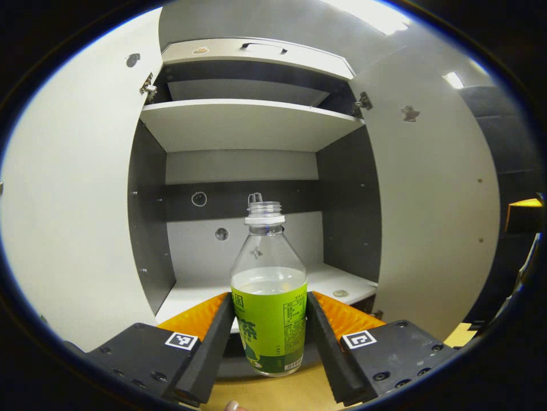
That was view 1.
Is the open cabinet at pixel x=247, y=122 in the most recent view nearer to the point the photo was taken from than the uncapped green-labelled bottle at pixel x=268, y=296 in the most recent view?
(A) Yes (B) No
B
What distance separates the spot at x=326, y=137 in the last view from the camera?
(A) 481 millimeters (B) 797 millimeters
A
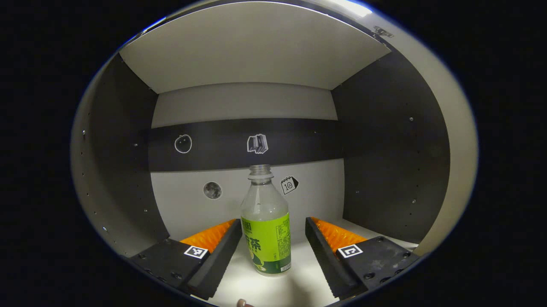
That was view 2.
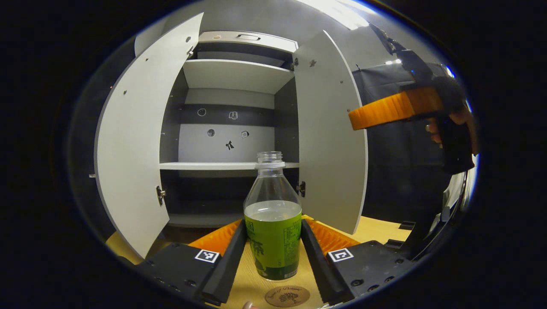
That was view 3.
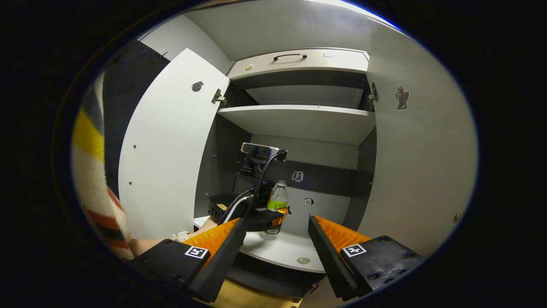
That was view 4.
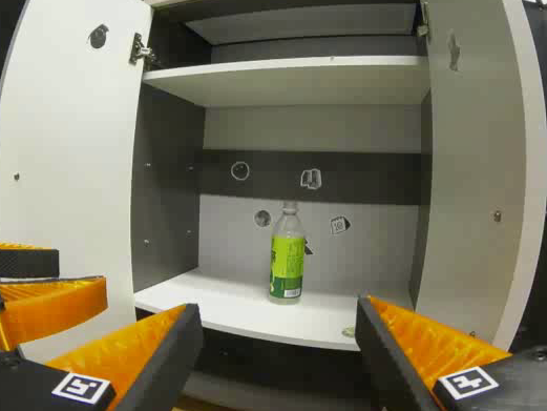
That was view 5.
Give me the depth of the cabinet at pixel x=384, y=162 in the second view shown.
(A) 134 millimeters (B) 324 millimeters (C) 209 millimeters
C
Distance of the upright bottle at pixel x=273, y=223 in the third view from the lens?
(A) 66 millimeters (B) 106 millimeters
B
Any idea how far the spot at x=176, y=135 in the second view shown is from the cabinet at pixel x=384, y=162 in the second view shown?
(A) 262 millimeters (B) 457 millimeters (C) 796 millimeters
B
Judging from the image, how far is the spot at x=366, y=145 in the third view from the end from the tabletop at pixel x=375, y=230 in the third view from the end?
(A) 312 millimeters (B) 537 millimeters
B
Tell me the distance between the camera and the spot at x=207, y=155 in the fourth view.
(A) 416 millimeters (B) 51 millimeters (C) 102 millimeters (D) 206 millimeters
A
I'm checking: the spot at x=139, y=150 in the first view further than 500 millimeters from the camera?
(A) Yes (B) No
B
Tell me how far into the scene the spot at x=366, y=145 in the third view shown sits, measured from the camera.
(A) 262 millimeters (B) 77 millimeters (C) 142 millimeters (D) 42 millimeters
A
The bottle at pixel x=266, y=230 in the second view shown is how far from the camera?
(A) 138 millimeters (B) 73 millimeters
A
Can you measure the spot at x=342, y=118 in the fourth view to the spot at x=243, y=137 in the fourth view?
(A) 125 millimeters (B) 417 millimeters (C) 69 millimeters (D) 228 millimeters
B
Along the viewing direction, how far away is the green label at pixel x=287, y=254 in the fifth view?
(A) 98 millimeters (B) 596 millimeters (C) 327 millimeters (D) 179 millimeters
B
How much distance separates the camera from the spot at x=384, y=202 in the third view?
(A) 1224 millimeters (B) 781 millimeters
B
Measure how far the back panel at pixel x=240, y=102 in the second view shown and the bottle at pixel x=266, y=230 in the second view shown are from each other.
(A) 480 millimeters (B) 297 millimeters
B
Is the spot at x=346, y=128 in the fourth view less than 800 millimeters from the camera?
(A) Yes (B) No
A
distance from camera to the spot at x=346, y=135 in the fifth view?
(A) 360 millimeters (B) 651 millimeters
B
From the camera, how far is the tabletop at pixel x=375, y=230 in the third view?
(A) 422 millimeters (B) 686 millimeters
A
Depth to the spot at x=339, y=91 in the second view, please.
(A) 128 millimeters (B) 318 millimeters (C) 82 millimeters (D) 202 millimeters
B
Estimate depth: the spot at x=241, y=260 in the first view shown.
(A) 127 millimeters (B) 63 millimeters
A
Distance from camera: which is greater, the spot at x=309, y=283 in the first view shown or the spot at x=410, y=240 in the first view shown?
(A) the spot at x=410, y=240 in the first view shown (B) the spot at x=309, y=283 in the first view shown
B
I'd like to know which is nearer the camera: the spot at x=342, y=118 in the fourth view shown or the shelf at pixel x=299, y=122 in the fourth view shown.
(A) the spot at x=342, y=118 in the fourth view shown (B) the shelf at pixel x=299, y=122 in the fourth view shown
A
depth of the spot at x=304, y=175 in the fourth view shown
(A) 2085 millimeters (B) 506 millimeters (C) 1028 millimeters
B
